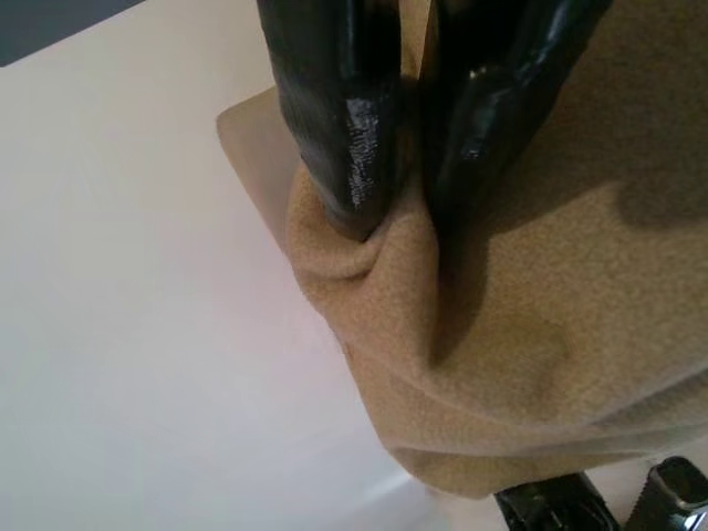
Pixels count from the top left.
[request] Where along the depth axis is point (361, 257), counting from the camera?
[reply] 8.4 cm
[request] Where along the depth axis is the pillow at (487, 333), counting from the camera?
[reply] 8.0 cm
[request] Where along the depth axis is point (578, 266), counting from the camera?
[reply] 7.5 cm
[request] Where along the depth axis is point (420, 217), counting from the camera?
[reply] 7.7 cm
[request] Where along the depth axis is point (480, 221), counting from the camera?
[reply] 8.1 cm
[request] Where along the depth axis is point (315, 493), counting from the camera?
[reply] 89.7 cm
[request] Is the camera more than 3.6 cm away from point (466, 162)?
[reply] Yes
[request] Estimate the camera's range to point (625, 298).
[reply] 7.1 cm
